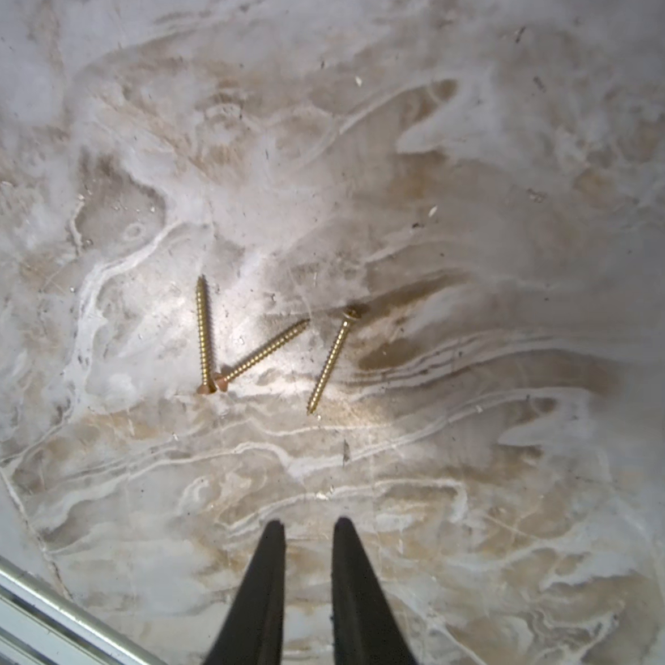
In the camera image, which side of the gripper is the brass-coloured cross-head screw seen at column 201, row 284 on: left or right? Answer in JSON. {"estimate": "left"}
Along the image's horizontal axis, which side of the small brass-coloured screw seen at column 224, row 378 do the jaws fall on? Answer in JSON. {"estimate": "right"}
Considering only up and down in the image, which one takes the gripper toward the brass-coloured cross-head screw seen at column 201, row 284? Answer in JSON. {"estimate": "up"}
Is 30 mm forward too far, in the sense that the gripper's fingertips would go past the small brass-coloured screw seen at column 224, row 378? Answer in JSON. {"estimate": false}
